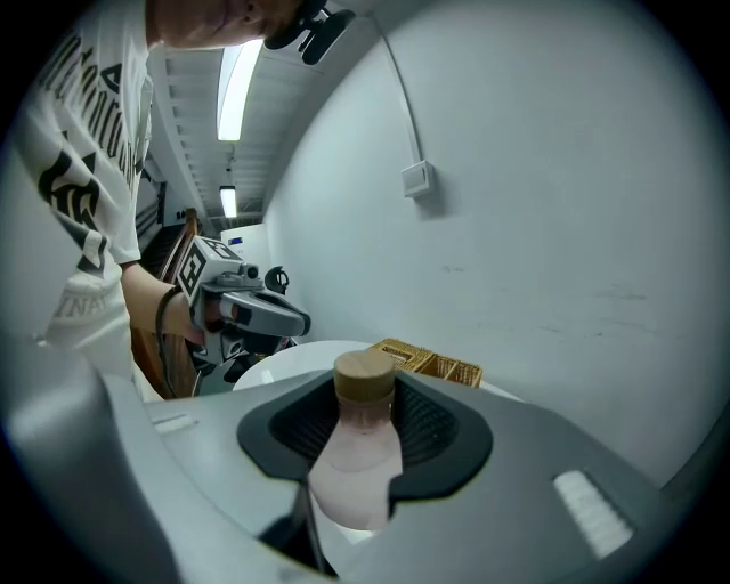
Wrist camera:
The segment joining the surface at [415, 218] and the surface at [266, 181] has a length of 312.0 centimetres.
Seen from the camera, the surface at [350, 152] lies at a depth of 69.8 centimetres.
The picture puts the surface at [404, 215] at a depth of 55.4 centimetres.
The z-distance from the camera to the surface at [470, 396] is 6.7 centimetres.
